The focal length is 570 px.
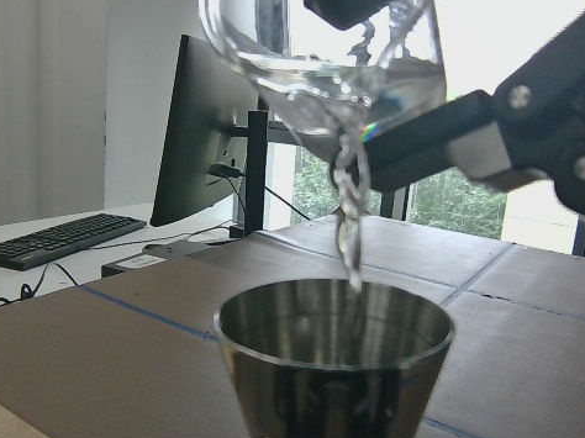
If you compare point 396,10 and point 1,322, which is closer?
point 396,10

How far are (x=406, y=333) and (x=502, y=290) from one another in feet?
2.69

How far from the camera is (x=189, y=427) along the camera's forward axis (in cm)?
46.7

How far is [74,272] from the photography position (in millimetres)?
1100

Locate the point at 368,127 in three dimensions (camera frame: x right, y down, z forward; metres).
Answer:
(0.018, -0.022, 0.136)

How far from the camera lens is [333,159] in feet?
0.46

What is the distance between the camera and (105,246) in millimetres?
1292

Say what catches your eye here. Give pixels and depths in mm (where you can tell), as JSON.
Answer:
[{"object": "tilted glass cup", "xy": [319, 30]}, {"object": "jigger", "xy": [336, 375], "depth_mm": 99}]

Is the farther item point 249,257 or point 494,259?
point 494,259

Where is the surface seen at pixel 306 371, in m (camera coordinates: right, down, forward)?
(0.002, 0.026, 0.098)

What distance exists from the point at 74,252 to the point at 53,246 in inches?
1.73

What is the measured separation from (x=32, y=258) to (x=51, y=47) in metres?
1.49

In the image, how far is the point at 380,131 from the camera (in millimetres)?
136

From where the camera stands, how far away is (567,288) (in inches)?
37.27

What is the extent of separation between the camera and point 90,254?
1.21 m

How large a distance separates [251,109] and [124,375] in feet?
2.77

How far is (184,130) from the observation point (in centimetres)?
95.0

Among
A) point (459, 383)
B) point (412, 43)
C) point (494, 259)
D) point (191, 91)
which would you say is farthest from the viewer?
point (494, 259)
